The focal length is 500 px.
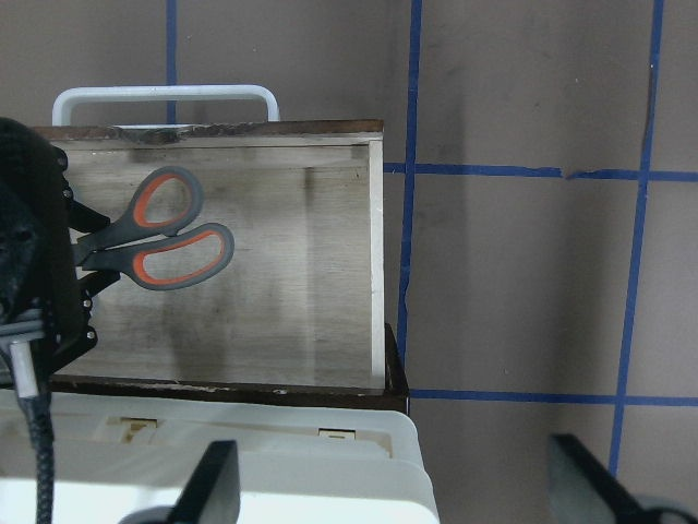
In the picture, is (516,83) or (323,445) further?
(516,83)

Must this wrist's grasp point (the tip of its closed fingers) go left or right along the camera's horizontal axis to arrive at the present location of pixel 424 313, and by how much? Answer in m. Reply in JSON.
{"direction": "right", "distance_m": 0.062}

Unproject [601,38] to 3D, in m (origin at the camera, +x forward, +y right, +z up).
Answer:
(0.496, 0.243, 0.217)

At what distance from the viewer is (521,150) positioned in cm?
51.0

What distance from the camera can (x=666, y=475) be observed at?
1.800 feet

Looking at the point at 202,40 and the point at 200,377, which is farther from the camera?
the point at 202,40

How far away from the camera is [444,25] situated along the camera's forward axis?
1.631 ft

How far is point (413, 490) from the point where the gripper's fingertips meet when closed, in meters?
0.10

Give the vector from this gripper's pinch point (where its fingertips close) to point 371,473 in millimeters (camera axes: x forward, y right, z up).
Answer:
(95, -3, -48)

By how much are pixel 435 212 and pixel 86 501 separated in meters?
0.39

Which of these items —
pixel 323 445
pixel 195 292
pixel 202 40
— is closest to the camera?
pixel 323 445

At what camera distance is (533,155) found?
0.51 meters

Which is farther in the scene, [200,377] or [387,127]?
[387,127]

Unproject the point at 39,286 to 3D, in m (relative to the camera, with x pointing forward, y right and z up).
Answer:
(0.200, -0.126, -0.011)

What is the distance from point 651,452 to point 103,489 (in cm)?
54.7

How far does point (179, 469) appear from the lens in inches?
10.08

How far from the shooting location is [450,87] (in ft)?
1.65

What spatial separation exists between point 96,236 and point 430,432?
1.289 ft

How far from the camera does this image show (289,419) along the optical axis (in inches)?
12.17

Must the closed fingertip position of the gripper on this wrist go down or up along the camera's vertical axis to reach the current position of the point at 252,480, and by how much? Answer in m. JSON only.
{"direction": "down", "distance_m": 0.049}

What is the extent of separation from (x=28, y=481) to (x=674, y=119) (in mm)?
599

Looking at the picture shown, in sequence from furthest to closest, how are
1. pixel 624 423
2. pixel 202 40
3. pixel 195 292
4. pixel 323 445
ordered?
pixel 624 423 → pixel 202 40 → pixel 195 292 → pixel 323 445

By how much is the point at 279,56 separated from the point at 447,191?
0.710 ft

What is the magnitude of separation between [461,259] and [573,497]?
40.5 centimetres

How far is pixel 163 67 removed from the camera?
0.51 meters

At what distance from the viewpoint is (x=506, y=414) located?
543 millimetres

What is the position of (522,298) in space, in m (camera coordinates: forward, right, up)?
(0.528, 0.175, -0.042)
